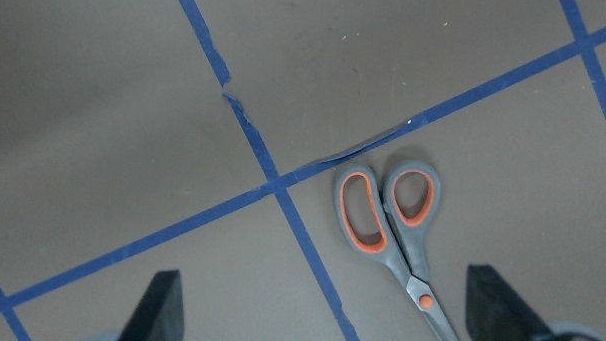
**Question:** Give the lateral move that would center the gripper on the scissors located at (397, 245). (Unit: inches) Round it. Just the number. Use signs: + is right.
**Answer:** 3

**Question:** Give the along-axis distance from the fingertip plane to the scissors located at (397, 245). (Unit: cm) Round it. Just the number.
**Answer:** 18

